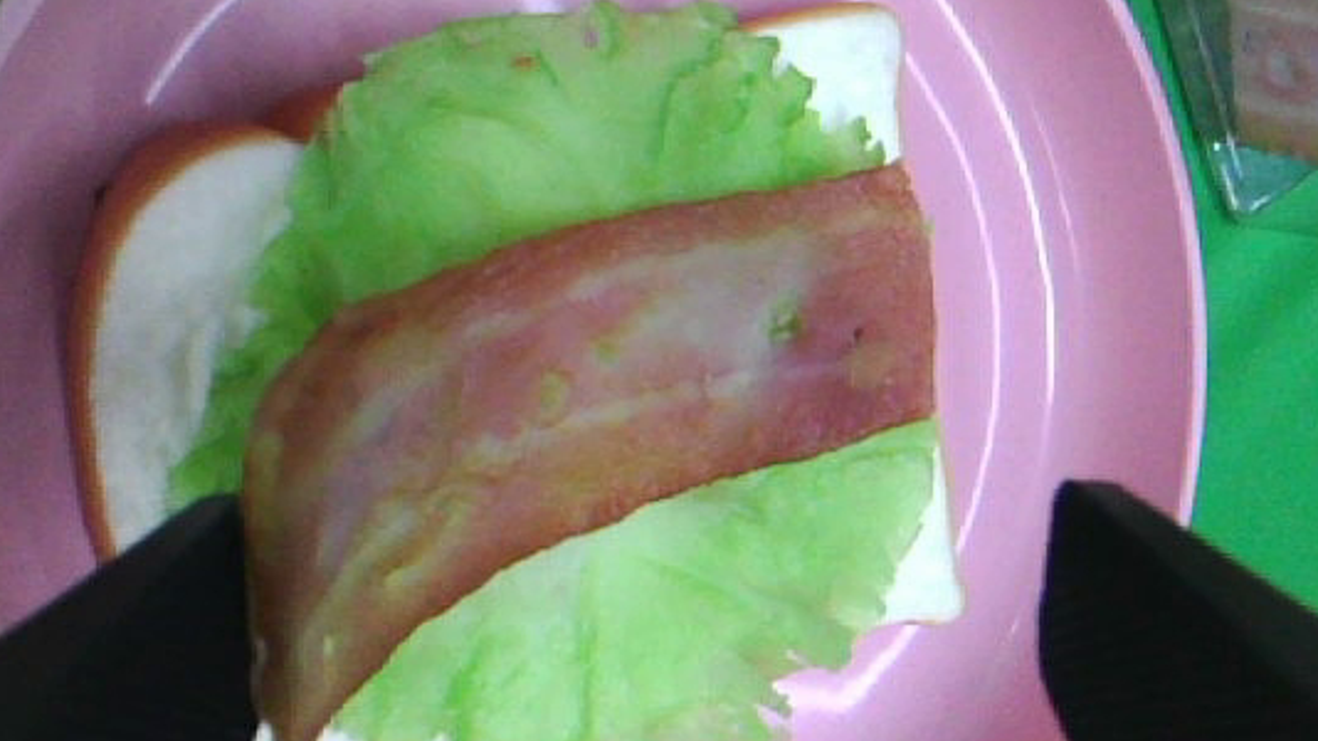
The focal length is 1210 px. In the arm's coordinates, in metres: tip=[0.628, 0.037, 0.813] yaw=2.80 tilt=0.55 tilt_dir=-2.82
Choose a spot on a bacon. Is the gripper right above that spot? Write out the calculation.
Bacon: at (487, 413)
Spot straight below the gripper: (542, 506)
Error right in the picture ≈ -0.007 m
Error up in the picture ≈ 0.011 m
Picture right, in the arm's axes = (cos(yaw), sin(yaw)) = (cos(2.80), sin(2.80)) = (-0.942, 0.335)
Picture up, in the arm's axes = (-sin(yaw), cos(yaw)) = (-0.335, -0.942)
Move = error right * picture right + error up * picture up = -0.007 * (-0.942, 0.335) + 0.011 * (-0.335, -0.942) = (0.003, -0.013) m
Goal = tip + move = (0.628, 0.037) + (0.003, -0.013) = (0.631, 0.024) m
Length of the move = sqrt(0.003^2 + (-0.013)^2) = 0.013 m
Lined up (within 0.02 m)? 0.013 < 0.02, so yes
